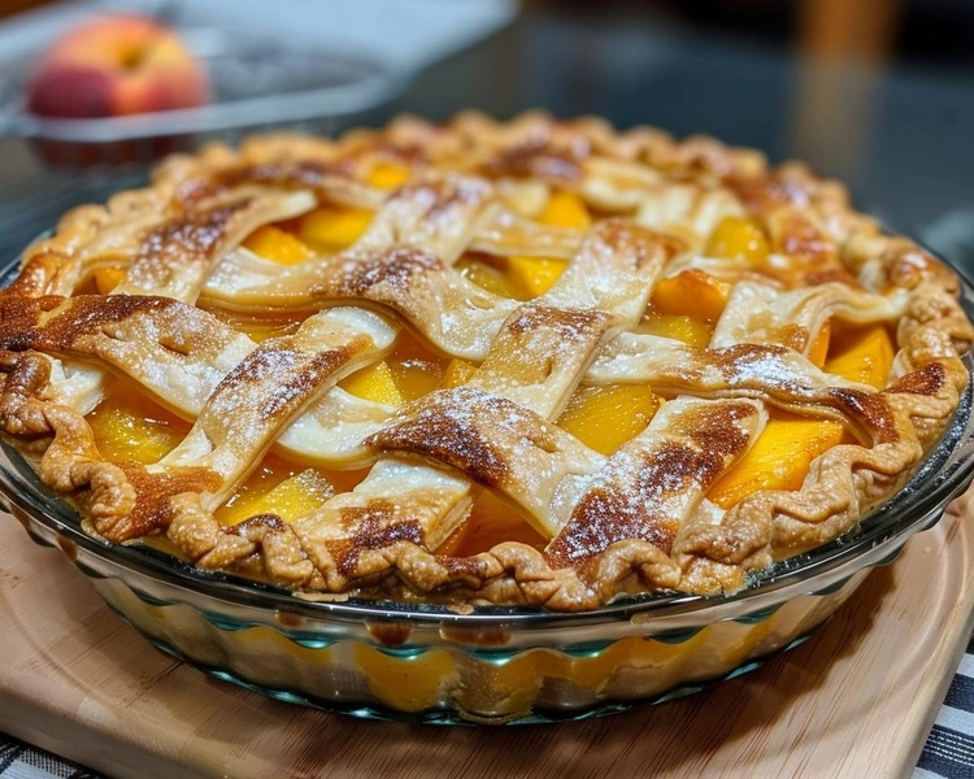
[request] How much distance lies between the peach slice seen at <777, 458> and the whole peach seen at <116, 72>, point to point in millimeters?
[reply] 409
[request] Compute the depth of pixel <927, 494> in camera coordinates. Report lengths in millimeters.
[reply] 445
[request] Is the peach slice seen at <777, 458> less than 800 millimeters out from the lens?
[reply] Yes.
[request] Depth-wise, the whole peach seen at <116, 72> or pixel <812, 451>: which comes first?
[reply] pixel <812, 451>
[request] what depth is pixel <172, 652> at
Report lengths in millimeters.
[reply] 462
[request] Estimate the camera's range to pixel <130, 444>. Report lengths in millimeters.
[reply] 473
